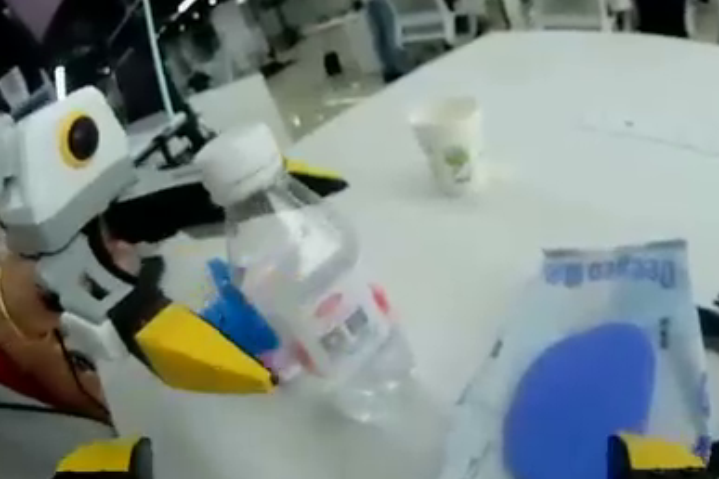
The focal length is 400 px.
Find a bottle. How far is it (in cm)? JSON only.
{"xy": [290, 245], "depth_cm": 14.5}
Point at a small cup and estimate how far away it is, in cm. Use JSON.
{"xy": [448, 129], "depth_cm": 32.4}
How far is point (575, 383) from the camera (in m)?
0.178
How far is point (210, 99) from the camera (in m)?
1.825
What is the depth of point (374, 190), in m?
0.436
